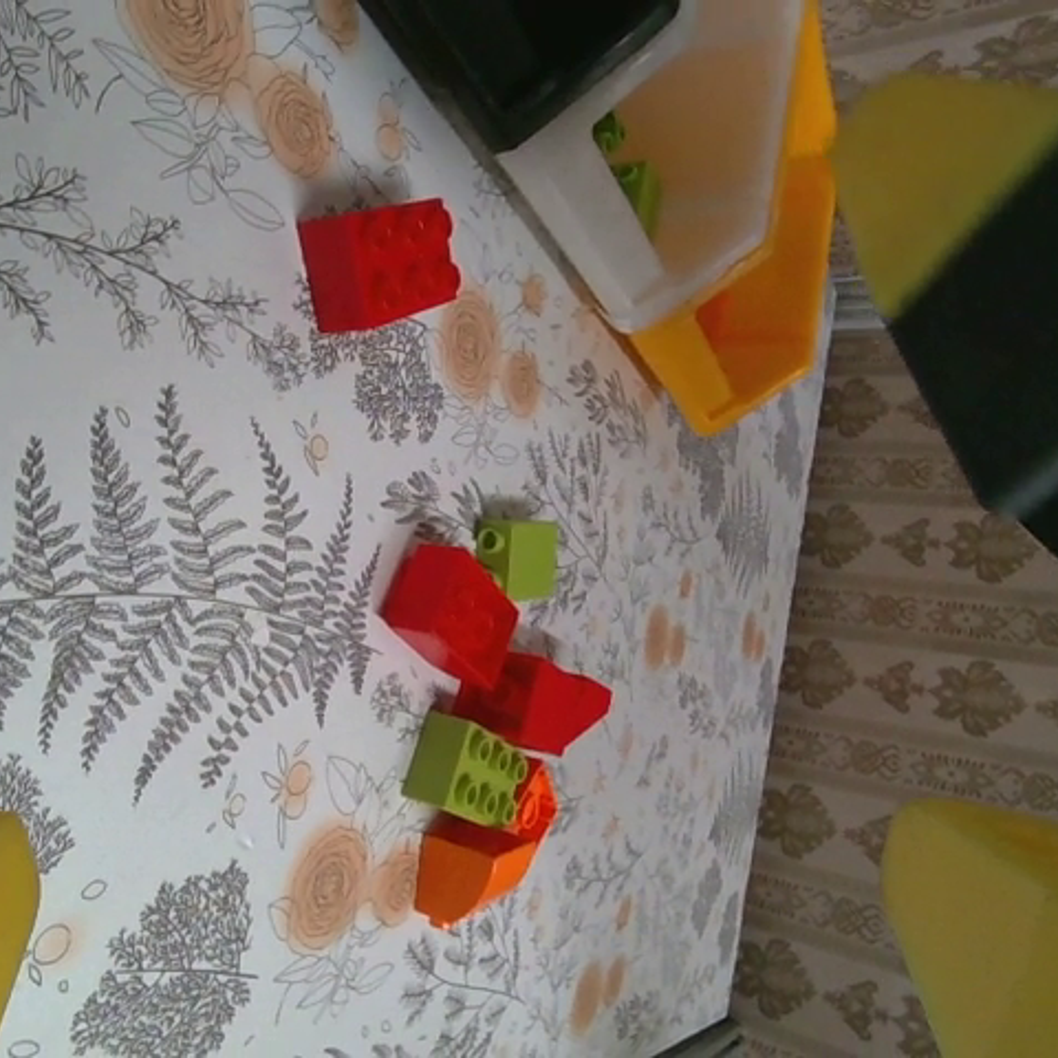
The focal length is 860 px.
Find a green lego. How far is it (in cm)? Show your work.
Position in the image: (466, 772)
Endpoints: (455, 813), (482, 729)
Apparent span = sqrt((482 - 455)^2 + (813 - 729)^2) = 88 px
Physical span: about 3.0 cm
Depth = focal length * physical span / apparent span = 860 * 3.0 / 88 = 29.3 cm
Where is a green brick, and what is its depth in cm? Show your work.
Position in the image: (638, 170)
Endpoints: (629, 163), (658, 220)
Apparent span = sqrt((658 - 629)^2 + (220 - 163)^2) = 64 px
Physical span: about 2.7 cm
Depth = focal length * physical span / apparent span = 860 * 2.7 / 64 = 36.3 cm
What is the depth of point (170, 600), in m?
0.215
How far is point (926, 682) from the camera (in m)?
0.781
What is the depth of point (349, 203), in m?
0.259
